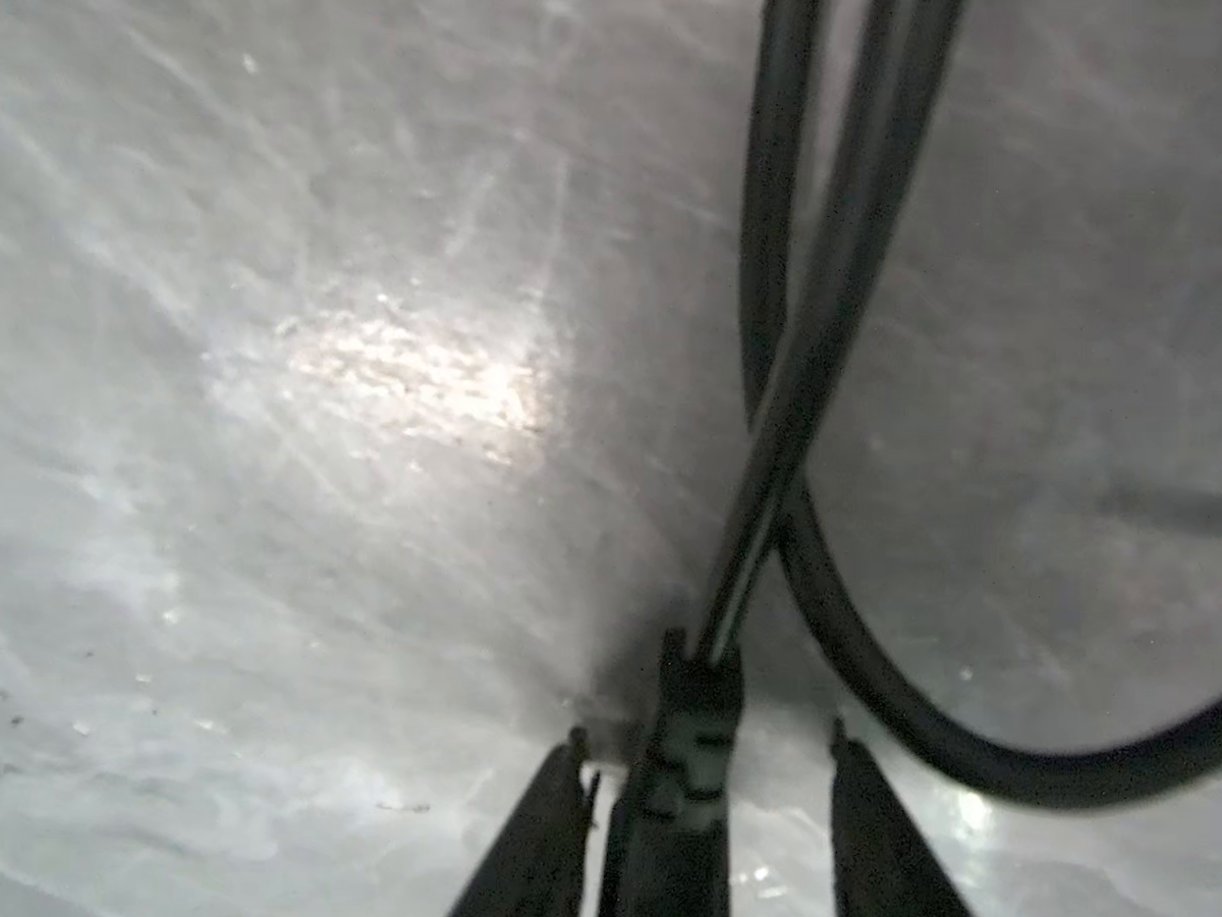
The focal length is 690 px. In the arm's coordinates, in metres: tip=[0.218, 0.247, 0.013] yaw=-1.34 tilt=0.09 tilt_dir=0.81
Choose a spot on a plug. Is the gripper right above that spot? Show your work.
Plug: at (664, 853)
Going straight down, the gripper lands at: (693, 747)
Offset right in the image: about -0.003 m
Offset up in the image: about 0.011 m (measured parallel to the ground, though from here the point appears below the landing spot)
Image right, in the arm's axes = (cos(yaw), sin(yaw)) = (cos(-1.34), sin(-1.34)) = (0.229, -0.973)
Image up, in the arm's axes = (-sin(yaw), cos(yaw)) = (0.973, 0.229)
Move = offset right * image right + offset up * image up = -0.003 * (0.229, -0.973) + 0.011 * (0.973, 0.229) = (0.010, 0.005) m
Target = tip + move = (0.218, 0.247) + (0.010, 0.005) = (0.228, 0.252) m
Length of the move = sqrt(0.010^2 + 0.005^2) = 0.011 m
Lined up (within 0.02 m)? 0.011 < 0.02, so yes
